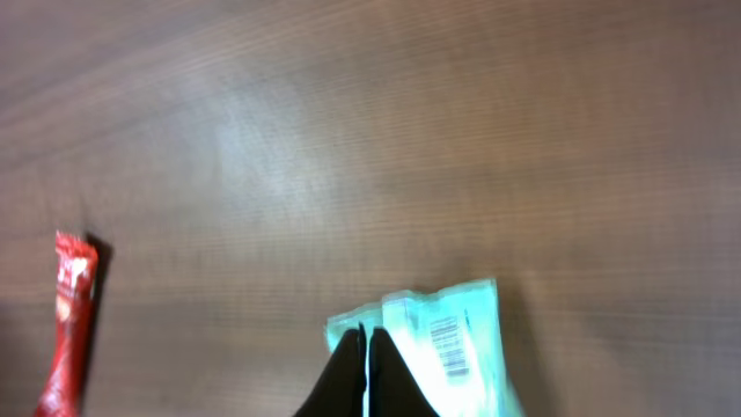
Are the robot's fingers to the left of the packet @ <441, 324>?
Yes.
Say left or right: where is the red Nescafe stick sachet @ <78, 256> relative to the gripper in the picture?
Left.
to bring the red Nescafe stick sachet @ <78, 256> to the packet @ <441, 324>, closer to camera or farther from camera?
Closer.
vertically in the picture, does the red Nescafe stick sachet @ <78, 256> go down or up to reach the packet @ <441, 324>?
Down.
